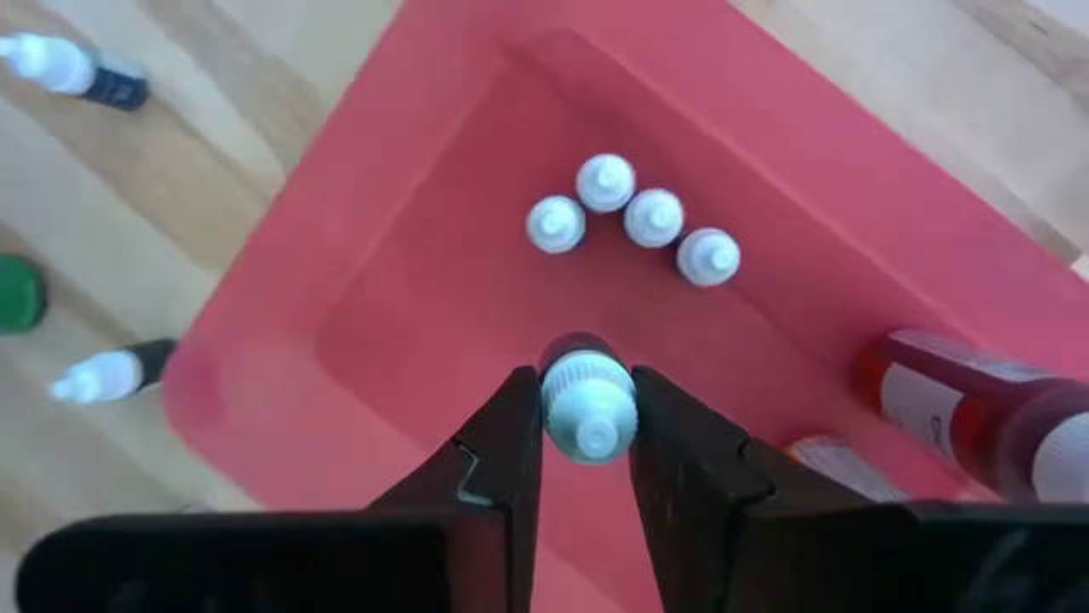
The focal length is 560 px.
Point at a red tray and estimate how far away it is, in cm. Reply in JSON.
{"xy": [427, 223], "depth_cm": 21.5}
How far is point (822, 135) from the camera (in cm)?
19.7
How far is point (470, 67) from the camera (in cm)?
20.7
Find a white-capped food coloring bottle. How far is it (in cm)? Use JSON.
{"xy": [587, 406], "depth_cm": 9.1}
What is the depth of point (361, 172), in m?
0.215
